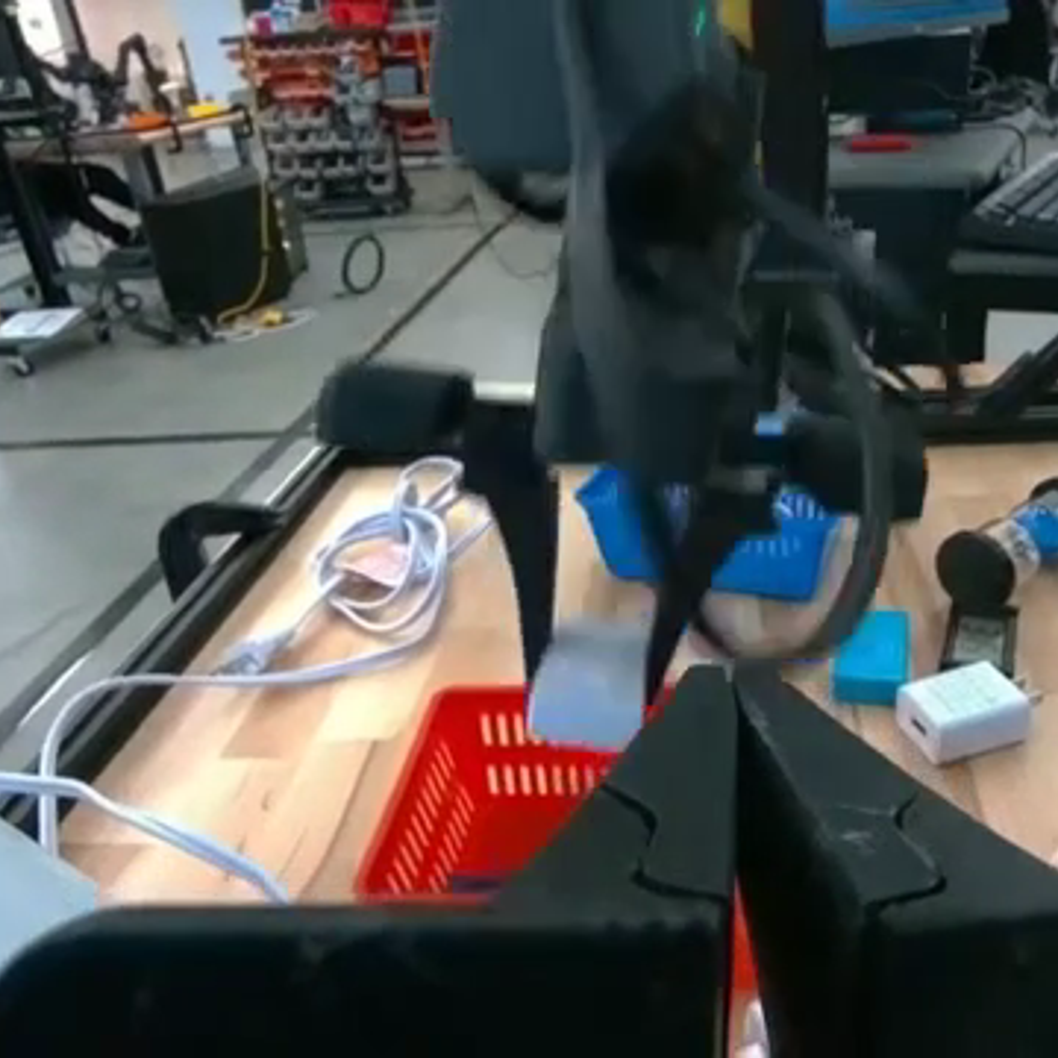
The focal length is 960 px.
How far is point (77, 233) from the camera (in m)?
4.303
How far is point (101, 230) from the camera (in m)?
4.139
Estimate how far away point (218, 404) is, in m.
3.314
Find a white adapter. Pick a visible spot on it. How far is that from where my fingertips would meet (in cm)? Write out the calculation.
Where the fingertips would meet: at (737, 704), depth ≈ 11.0 cm
White adapter: at (965, 709), depth ≈ 41.7 cm
Ahead = object depth − fingertip depth = 41.7 − 11.0 = 30.7 cm
Right of the fingertips ≈ 12.9 cm
Down from the fingertips ≈ 5.6 cm
Distance = √(ahead² + right² + down²) = √(30.7² + 12.9² + 5.6²) = 33.8 cm
